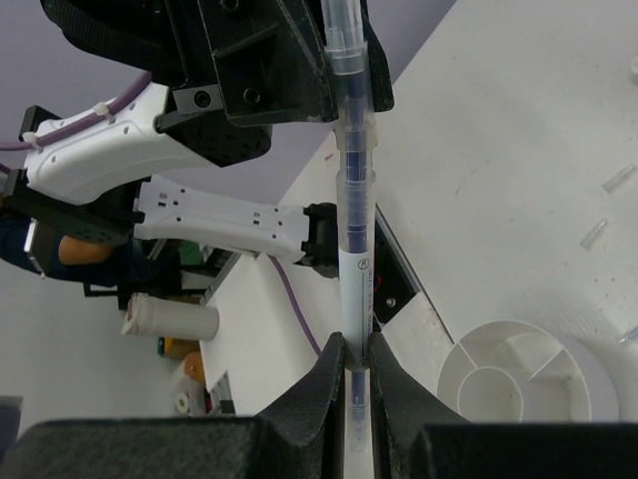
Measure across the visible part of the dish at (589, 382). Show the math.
Actual span: about 14.8 cm
Edges: (440, 371), (606, 371)
Span in the image = 606 - 440 = 166 px
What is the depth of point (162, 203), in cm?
48.2
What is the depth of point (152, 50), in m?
0.221
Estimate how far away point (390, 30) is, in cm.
71.1
